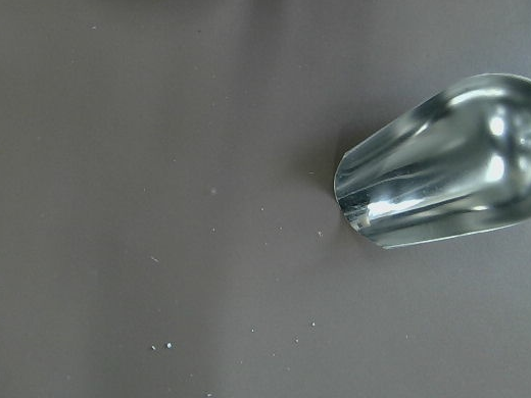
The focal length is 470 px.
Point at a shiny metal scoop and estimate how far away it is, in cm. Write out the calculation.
Location: (447, 162)
Opposite edges: (437, 93), (463, 235)
Span in the image = √((463 - 437)² + (235 - 93)²) = 144 px
Physical span ≈ 9.5 cm
Depth = focal length · physical span / span in the image = 470 · 9.5 / 144 = 31.0 cm
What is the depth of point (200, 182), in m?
0.341
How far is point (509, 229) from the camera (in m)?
0.333
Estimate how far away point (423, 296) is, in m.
0.332
